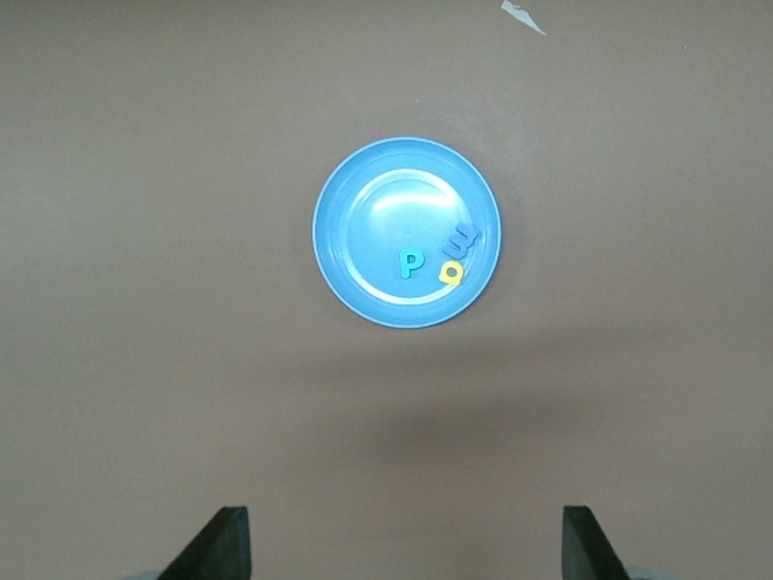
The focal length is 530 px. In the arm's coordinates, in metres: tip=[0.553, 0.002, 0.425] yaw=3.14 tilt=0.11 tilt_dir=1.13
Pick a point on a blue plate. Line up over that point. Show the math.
Blue plate: pixel (376, 210)
Where the gripper would land: (449, 303)
Offset right in the picture ≈ -0.078 m
Offset up in the picture ≈ 0.100 m
Picture right, in the arm's axes = (cos(yaw), sin(yaw)) = (cos(3.14), sin(3.14)) = (-1.000, 0.002)
Picture up, in the arm's axes = (-sin(yaw), cos(yaw)) = (-0.002, -1.000)
Move = offset right × picture right + offset up × picture up = -0.078 × (-1.000, 0.002) + 0.100 × (-0.002, -1.000) = (0.078, -0.100) m
Goal = tip + move = (0.553, 0.002) + (0.078, -0.100) = (0.631, -0.098) m
Distance to move = √(0.078² + (-0.100)²) = 0.127 m
Lined up before moving (within 0.02 m)? 0.127 ≥ 0.02, so no
